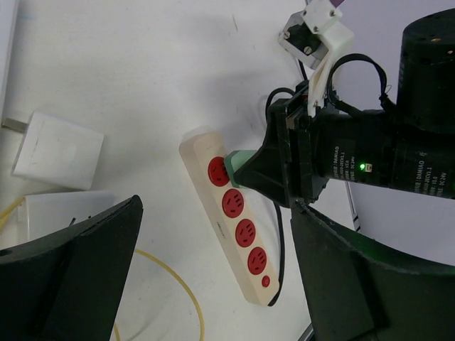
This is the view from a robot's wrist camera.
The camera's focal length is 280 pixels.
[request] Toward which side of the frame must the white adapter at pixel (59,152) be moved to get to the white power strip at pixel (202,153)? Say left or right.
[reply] right
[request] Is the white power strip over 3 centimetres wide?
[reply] yes
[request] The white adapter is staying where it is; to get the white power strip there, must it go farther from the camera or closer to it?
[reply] closer
